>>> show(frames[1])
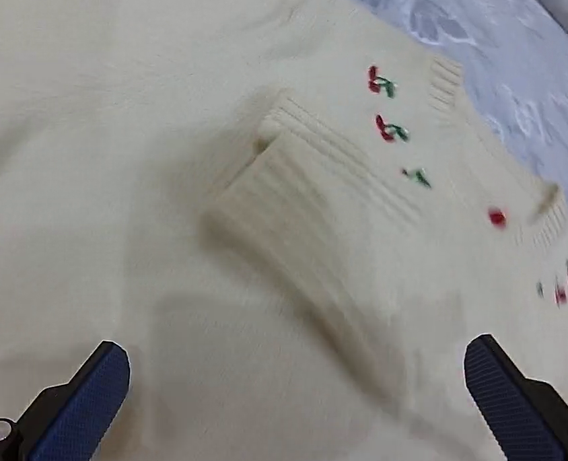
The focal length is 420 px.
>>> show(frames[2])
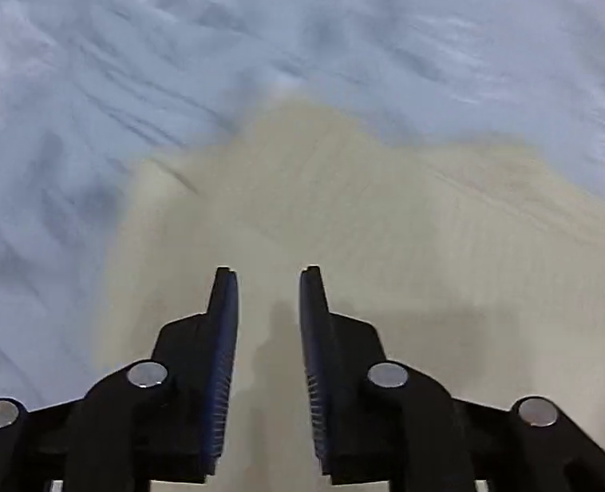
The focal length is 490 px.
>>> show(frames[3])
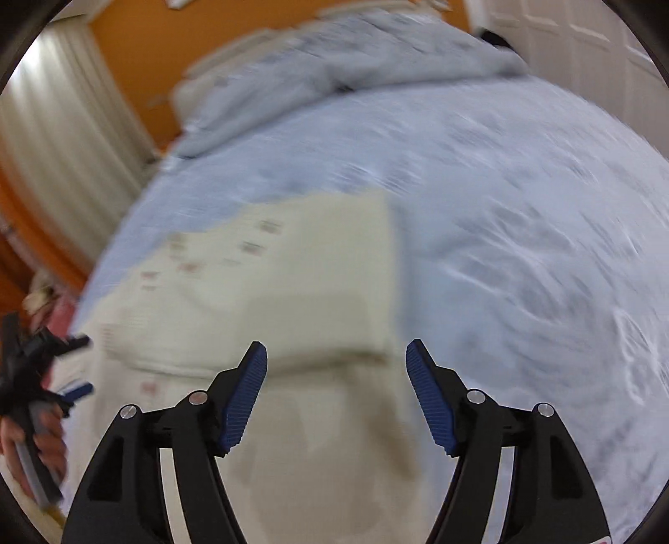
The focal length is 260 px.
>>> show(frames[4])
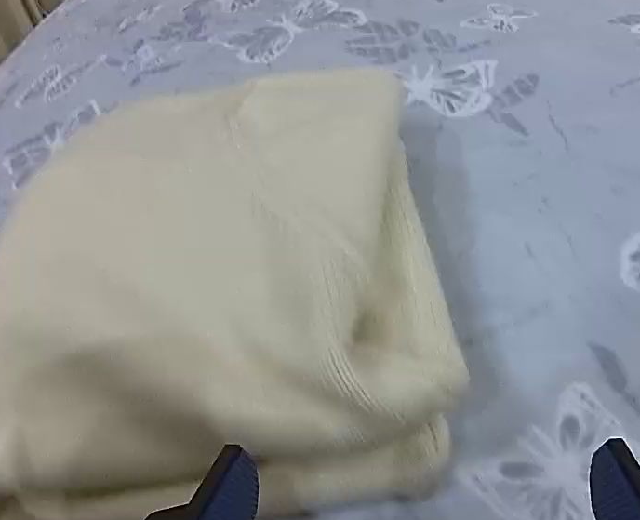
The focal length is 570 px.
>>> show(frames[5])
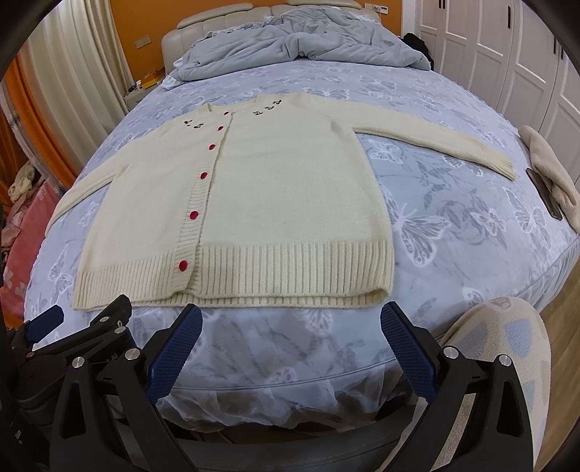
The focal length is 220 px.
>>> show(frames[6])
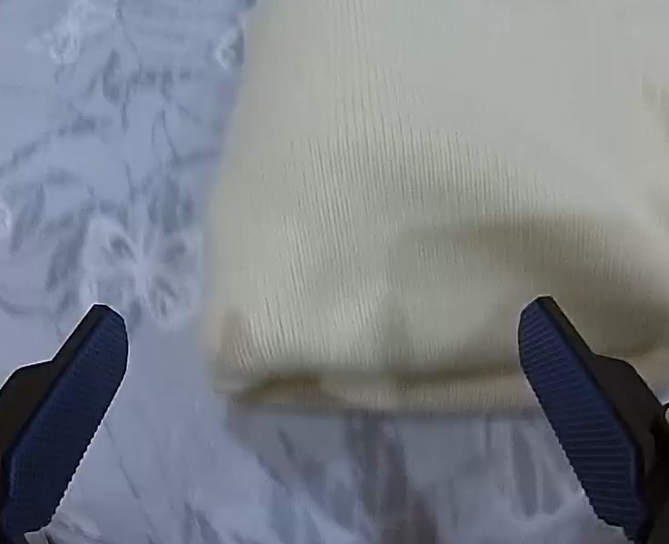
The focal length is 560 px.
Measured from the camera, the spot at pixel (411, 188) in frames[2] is 23 centimeters away.
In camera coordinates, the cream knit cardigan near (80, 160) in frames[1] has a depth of 13 centimeters.
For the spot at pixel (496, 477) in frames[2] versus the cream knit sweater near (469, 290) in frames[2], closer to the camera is the spot at pixel (496, 477) in frames[2].
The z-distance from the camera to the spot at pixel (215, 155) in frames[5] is 34 centimeters.
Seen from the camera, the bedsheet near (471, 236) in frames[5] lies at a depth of 23 centimeters.
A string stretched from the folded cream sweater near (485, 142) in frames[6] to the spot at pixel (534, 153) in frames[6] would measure 2 centimeters.
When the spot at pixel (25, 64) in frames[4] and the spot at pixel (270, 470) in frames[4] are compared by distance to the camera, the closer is the spot at pixel (270, 470) in frames[4].
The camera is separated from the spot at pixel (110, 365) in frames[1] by 10 centimeters.
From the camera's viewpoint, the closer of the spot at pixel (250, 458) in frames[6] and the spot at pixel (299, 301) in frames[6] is the spot at pixel (299, 301) in frames[6].
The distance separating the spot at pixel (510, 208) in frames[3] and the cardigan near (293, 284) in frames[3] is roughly 23 centimeters.
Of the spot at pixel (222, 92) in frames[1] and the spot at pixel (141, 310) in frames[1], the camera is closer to the spot at pixel (141, 310) in frames[1].
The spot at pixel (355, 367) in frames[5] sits 19 centimeters from the camera.
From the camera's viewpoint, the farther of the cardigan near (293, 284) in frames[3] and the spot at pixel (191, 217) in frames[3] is the spot at pixel (191, 217) in frames[3].
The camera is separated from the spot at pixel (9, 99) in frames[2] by 20 centimeters.
